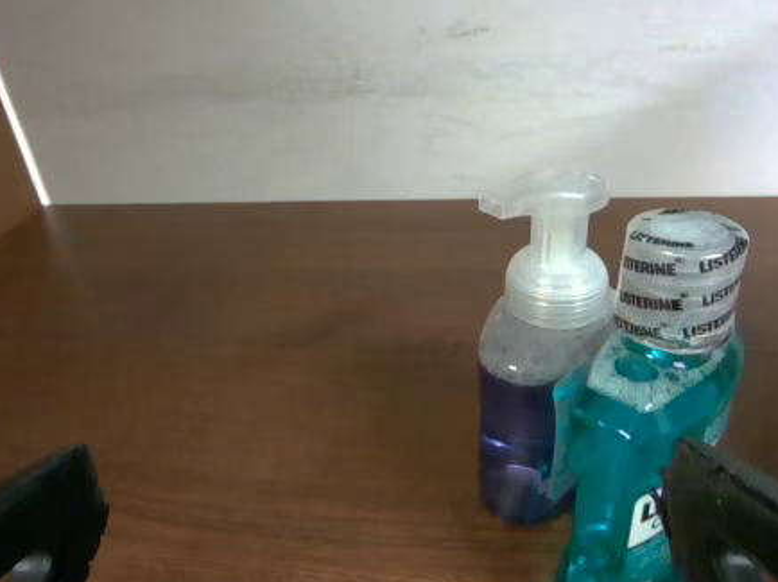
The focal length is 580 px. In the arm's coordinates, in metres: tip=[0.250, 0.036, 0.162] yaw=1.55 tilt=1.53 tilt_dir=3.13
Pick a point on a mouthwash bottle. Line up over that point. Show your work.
Mouthwash bottle: pixel (655, 396)
Going straight down, the gripper lands: below the image
Gap right in the image: about 0.073 m
Gap up in the image: about 0.059 m
Image right, in the arm's axes = (cos(yaw), sin(yaw)) = (cos(1.55), sin(1.55)) = (0.021, 1.000)
Image up, in the arm's axes = (-sin(yaw), cos(yaw)) = (-1.000, 0.021)
Move = gap right * image right + gap up * image up = 0.073 * (0.021, 1.000) + 0.059 * (-1.000, 0.021) = (-0.057, 0.074) m
Goal = tip + move = (0.250, 0.036) + (-0.057, 0.074) = (0.193, 0.110) m
Length of the move = sqrt((-0.057)^2 + 0.074^2) = 0.093 m
Lined up before moving (within 0.02 m)? 0.093 >= 0.02, so no
